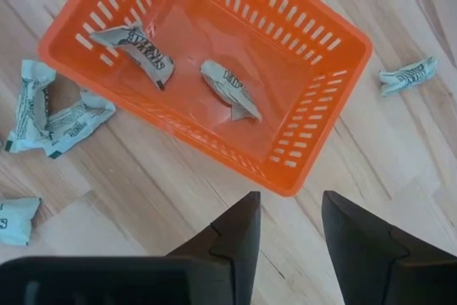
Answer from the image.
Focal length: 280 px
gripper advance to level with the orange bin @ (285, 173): 6.7cm
